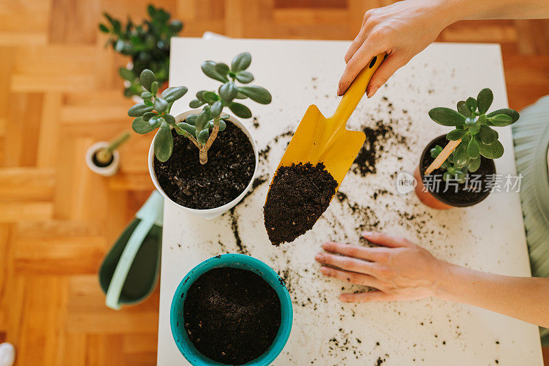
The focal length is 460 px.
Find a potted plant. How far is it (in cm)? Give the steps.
Position in the image: (202, 139)
Edge pixels: (195, 213), (208, 62)
Apparent span = √((208 − 195)² + (213 − 62)²) = 152 px
Real span ≈ 19.3 cm
Depth = focal length × real span ÷ apparent span = 460 × 19.3 ÷ 152 = 58.4 cm
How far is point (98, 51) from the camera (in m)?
1.153
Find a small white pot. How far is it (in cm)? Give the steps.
Position in the image: (209, 211)
Edge pixels: (150, 175), (257, 165)
Apparent span = √((257 − 150)² + (175 − 165)²) = 107 px
Real span ≈ 13.8 cm
Depth = focal length × real span ÷ apparent span = 460 × 13.8 ÷ 107 = 59.3 cm
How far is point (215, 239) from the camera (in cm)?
64.7
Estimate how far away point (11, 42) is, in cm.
115.9
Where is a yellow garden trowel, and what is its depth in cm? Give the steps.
Position in the image: (331, 132)
Edge pixels: (271, 181), (383, 53)
Apparent span = √((383 − 271)² + (181 − 53)²) = 170 px
Real span ≈ 23.1 cm
Depth = focal length × real span ÷ apparent span = 460 × 23.1 ÷ 170 = 62.5 cm
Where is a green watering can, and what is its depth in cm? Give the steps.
Position in the image: (134, 257)
Edge pixels: (114, 308), (159, 193)
Apparent span = √((159 − 114)² + (308 − 193)²) = 123 px
Real span ≈ 23.8 cm
Depth = focal length × real span ÷ apparent span = 460 × 23.8 ÷ 123 = 89.0 cm
